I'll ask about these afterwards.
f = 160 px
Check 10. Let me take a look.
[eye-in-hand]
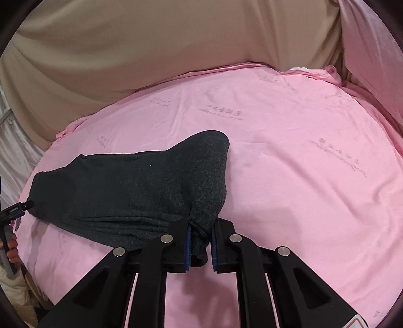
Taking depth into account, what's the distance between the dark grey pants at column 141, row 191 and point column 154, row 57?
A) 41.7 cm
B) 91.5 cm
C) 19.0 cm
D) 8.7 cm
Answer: A
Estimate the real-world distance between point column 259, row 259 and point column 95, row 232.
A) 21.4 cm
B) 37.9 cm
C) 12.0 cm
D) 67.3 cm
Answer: A
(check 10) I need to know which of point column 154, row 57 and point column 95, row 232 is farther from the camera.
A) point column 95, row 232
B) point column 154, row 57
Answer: B
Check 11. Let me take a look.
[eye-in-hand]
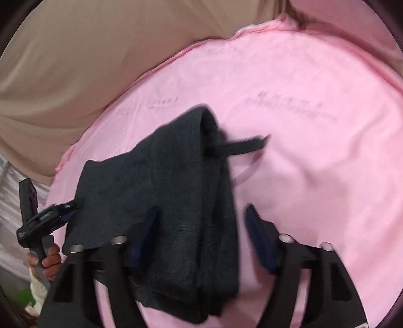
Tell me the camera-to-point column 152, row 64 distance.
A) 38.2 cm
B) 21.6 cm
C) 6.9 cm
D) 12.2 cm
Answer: A
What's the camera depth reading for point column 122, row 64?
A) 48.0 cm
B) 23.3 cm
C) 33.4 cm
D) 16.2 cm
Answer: C
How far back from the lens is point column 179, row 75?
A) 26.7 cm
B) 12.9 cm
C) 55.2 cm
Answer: A
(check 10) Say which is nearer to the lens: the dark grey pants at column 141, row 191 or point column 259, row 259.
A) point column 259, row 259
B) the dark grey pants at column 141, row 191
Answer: A
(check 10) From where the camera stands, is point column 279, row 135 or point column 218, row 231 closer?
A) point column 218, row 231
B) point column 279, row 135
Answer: A
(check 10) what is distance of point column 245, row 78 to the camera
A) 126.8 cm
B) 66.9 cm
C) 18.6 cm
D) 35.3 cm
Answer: D
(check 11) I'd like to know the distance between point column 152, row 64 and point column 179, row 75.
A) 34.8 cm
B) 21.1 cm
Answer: B
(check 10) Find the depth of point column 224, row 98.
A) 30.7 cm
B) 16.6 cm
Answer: A
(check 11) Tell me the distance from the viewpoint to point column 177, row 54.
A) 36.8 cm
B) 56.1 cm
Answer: A
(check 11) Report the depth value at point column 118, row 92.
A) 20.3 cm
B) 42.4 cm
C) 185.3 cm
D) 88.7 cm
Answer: B
